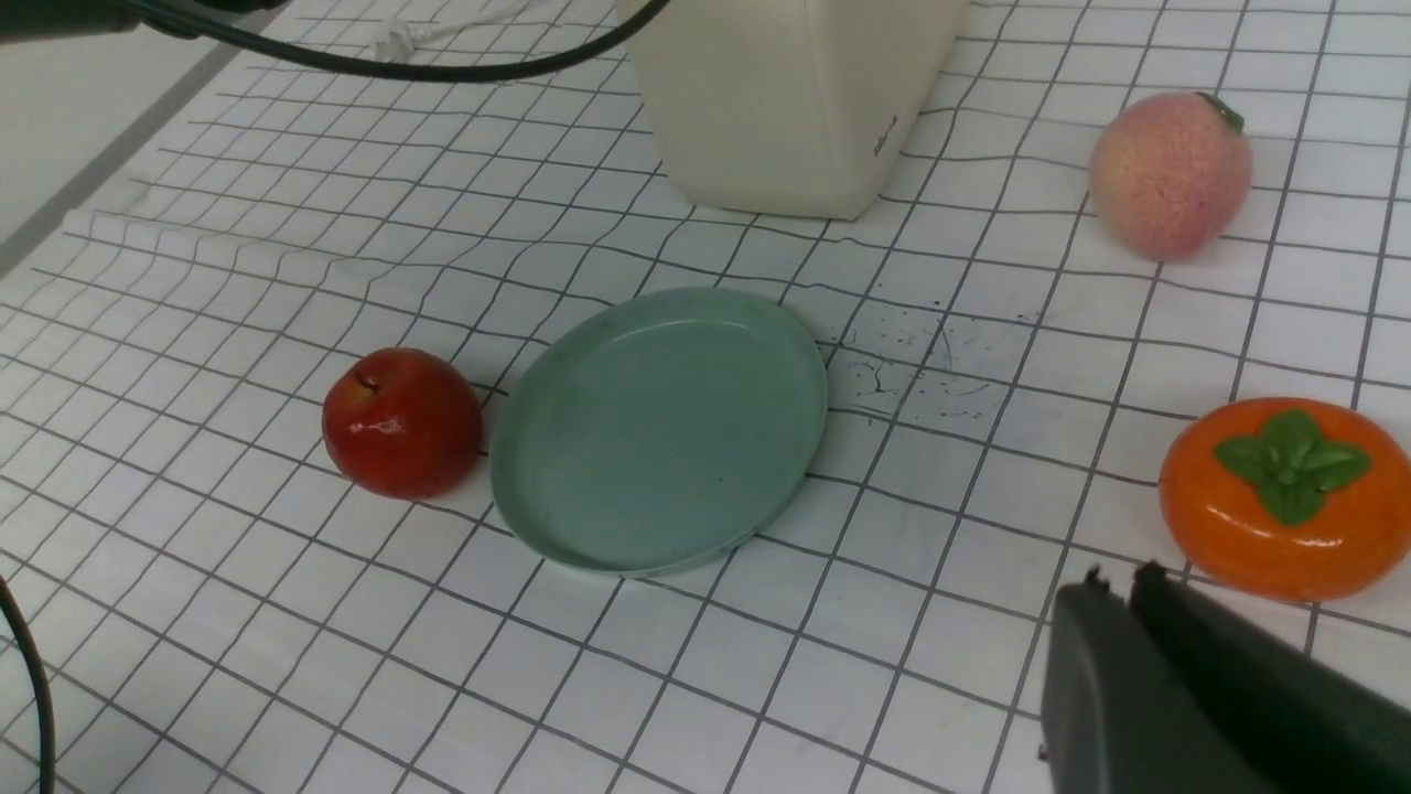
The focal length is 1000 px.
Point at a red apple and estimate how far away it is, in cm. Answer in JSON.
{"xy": [404, 428], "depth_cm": 52.1}
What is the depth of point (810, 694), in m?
0.43
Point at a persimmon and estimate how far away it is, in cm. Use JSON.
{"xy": [1285, 472], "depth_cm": 37.5}
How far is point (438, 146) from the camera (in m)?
0.79
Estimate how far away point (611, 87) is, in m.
0.77
